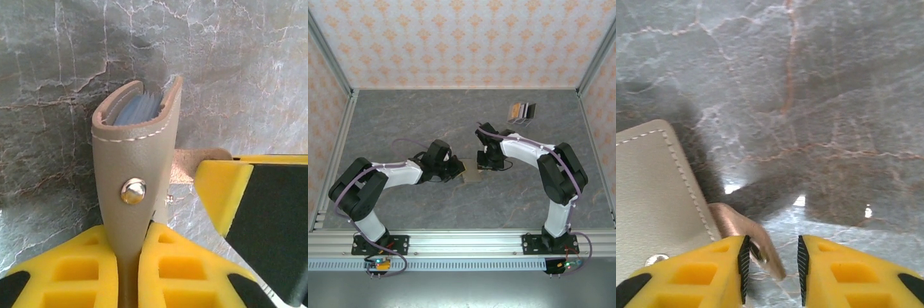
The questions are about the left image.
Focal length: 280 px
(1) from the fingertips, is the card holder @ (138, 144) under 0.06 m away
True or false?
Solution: true
